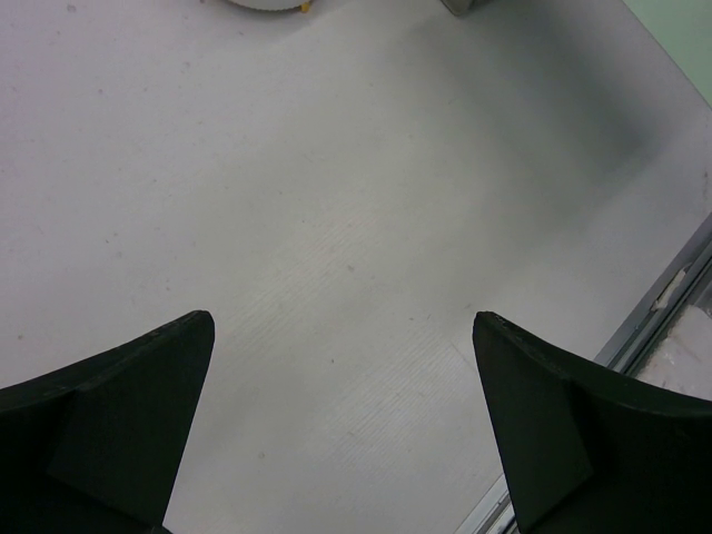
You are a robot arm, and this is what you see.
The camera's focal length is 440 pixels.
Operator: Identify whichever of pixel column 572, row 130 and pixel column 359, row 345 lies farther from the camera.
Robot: Of pixel column 572, row 130 and pixel column 359, row 345, the one farther from the camera is pixel column 572, row 130.
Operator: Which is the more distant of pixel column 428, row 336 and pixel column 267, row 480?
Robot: Looking at pixel column 428, row 336 and pixel column 267, row 480, the one further back is pixel column 428, row 336.
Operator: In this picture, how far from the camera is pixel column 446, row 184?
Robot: Measured from the camera, pixel column 446, row 184 is 408 mm away.
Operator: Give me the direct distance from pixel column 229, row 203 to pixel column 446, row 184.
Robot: As the crow flies, pixel column 229, row 203 to pixel column 446, row 184 is 197 mm.
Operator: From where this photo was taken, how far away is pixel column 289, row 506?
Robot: From the lens, pixel column 289, row 506 is about 313 mm away.
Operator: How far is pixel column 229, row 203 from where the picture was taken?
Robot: The depth of pixel column 229, row 203 is 357 mm.
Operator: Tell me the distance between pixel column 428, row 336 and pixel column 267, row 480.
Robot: A straight line from pixel column 428, row 336 to pixel column 267, row 480 would be 168 mm long.
